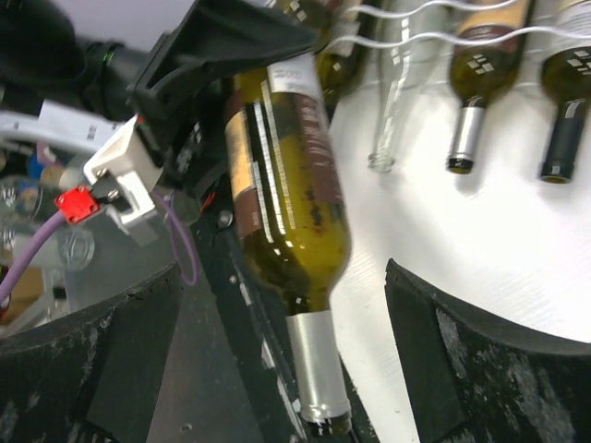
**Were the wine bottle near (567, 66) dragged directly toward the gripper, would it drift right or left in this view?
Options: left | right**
left

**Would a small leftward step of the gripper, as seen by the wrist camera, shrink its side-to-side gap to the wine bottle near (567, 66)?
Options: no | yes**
no

